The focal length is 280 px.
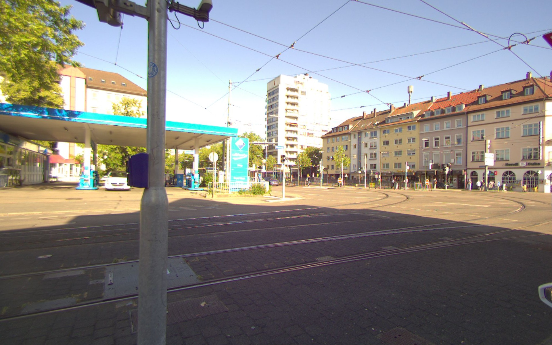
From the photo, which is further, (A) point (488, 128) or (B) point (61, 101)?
(A) point (488, 128)

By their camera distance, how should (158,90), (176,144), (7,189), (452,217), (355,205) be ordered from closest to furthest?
(158,90) < (452,217) < (355,205) < (7,189) < (176,144)

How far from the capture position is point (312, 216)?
937 centimetres

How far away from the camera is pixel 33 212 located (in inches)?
425

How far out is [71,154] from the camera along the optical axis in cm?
4129

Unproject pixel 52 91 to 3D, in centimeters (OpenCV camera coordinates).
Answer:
(-3546, -1256, 4453)

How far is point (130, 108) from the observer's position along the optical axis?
50415 mm

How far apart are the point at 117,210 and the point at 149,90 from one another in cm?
1126

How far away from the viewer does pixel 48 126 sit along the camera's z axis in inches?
868

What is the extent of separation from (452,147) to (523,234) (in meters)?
58.1

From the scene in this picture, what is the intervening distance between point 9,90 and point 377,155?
237 feet

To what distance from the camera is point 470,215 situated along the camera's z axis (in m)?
10.4

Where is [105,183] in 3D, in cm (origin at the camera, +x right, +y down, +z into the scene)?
(-1255, 61, 2063)

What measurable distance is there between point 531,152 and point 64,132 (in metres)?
64.7

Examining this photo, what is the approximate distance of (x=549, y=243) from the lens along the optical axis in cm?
616

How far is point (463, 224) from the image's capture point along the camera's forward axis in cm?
839

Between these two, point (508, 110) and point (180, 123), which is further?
point (508, 110)

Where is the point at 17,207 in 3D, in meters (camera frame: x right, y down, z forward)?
(-10.73, 1.31, 11.63)

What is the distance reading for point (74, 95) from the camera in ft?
159

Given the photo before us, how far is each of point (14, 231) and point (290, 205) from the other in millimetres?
9087

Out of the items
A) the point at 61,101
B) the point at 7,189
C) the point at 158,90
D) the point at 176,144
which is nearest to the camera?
the point at 158,90

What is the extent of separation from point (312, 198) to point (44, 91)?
47.5 metres

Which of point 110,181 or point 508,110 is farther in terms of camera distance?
point 508,110
